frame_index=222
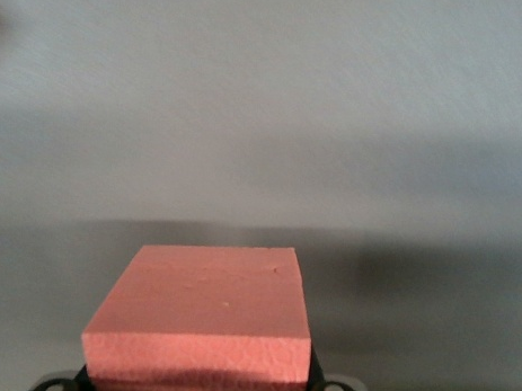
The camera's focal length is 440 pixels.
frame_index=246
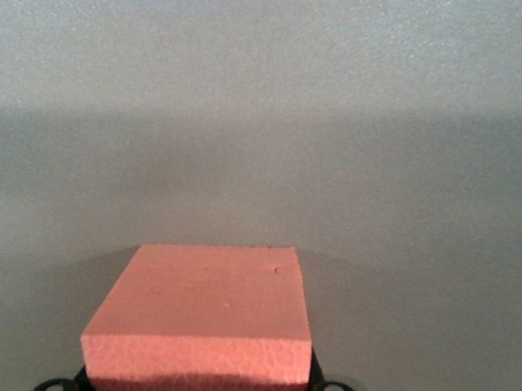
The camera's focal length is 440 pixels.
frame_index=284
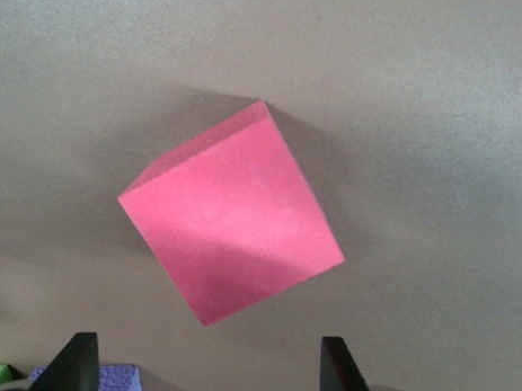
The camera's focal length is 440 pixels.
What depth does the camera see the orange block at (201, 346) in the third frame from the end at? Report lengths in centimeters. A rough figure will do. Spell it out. twelve centimetres
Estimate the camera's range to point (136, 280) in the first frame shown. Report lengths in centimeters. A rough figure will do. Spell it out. fourteen centimetres
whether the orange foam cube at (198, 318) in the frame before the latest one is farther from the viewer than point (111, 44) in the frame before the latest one no
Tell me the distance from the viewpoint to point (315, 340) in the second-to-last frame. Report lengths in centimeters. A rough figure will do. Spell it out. eighteen centimetres
